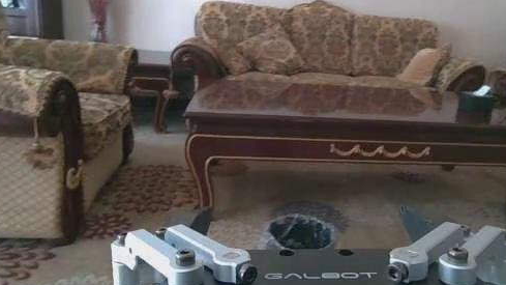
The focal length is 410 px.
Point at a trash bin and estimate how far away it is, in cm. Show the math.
Location: (302, 229)
Endpoints: (267, 231), (334, 231)
Span in the image = 334 − 267 = 67 px
Actual span ≈ 21.5 cm
Distance from the camera = focal length × actual span ÷ span in the image = 410 × 21.5 ÷ 67 = 131.6 cm
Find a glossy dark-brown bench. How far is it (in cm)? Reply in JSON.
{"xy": [367, 120], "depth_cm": 170.9}
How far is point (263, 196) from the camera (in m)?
2.084
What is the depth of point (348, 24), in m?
3.451
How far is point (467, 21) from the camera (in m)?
3.834
